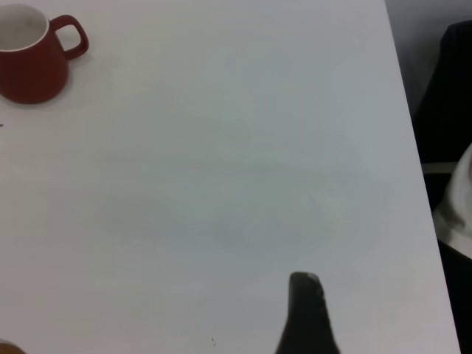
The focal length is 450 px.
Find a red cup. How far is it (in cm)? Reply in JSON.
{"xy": [33, 57], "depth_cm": 49.6}
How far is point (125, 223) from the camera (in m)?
0.494
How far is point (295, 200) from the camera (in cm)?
52.7
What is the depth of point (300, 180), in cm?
54.1
